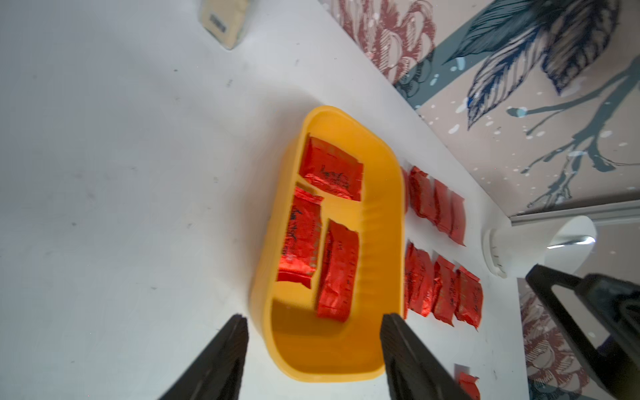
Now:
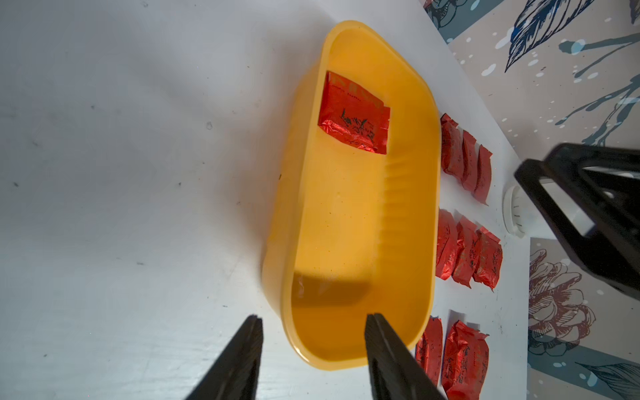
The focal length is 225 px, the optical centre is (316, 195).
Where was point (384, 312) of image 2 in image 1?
[361, 342]
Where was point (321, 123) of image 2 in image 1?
[304, 175]
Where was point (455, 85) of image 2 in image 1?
[425, 142]
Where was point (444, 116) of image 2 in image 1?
[414, 168]
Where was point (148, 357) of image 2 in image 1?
[149, 372]
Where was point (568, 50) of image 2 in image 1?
[515, 114]
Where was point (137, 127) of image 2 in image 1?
[162, 182]
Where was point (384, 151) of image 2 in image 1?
[359, 198]
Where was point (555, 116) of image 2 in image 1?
[519, 166]
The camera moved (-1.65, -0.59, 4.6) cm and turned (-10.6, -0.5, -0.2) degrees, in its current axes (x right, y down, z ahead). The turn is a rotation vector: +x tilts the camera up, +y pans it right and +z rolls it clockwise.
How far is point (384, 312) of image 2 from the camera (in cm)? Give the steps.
Same point in image 1: (361, 342)
Lens distortion: small, but non-square pixels can throw off triangulation
Depth ≈ 22.4 cm
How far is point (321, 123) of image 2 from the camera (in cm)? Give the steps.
Same point in image 1: (304, 175)
Lens distortion: small
With the camera's turn undone = (304, 175) rotated by (10.6, 0.5, 0.2) degrees = (306, 132)
Shift in x = 306 - 321 = -15 px
Pixels from centre = 306 - 316 = -10 px
Depth = (focal length * move right - pixels from centre * move ahead) / shift = (225 * (-1.65) - (-10) * 4.6) / (-15) = (-371.25 - (-46)) / (-15) = -325.25 / (-15) = 21.7 cm
